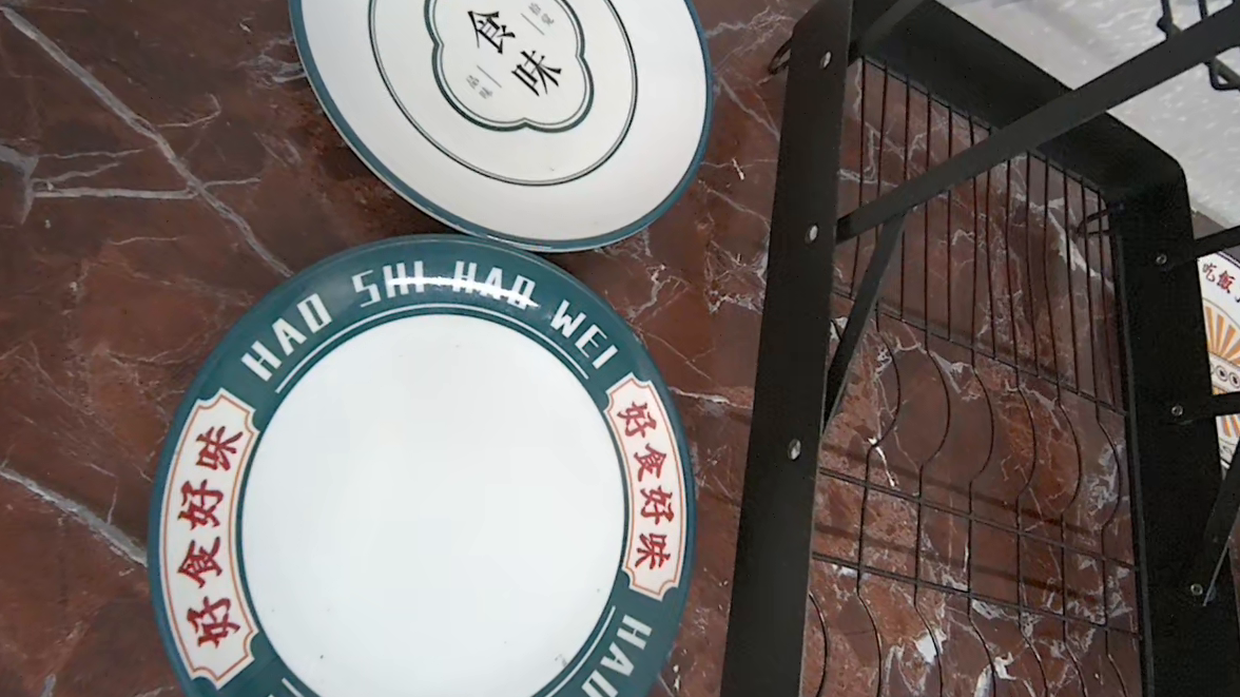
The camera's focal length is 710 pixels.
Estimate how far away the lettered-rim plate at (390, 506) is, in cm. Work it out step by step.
Real size ≈ 19.7 cm
Opposite edges: (196, 380), (656, 679)
Size in the image = √((656 − 196)² + (679 − 380)²) = 549 px
Distance from the camera = focal length × real size / size in the image = 710 × 19.7 / 549 = 25.5 cm
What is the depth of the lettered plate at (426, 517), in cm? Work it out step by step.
Real size ≈ 19.7 cm
Opposite edges: (197, 380), (655, 679)
Size in the image = √((655 − 197)² + (679 − 380)²) = 547 px
Distance from the camera = focal length × real size / size in the image = 710 × 19.7 / 547 = 25.6 cm
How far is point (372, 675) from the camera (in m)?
0.25
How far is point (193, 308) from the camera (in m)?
0.26
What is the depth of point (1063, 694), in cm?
40.3
